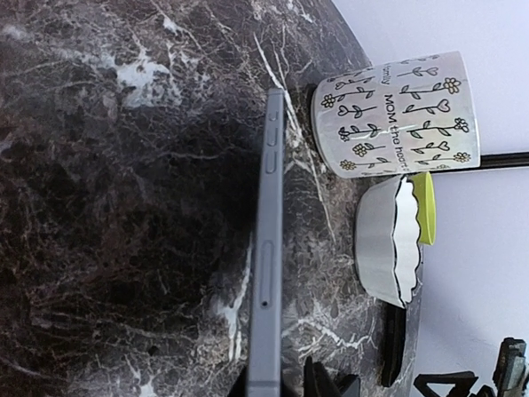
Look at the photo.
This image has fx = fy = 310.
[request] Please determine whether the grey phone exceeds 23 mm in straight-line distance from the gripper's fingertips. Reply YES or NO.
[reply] YES.
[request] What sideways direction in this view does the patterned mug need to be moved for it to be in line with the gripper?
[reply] Left.
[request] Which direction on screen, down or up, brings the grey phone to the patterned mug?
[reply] Up.
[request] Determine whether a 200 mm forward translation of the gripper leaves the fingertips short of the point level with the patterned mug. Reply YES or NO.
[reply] NO.
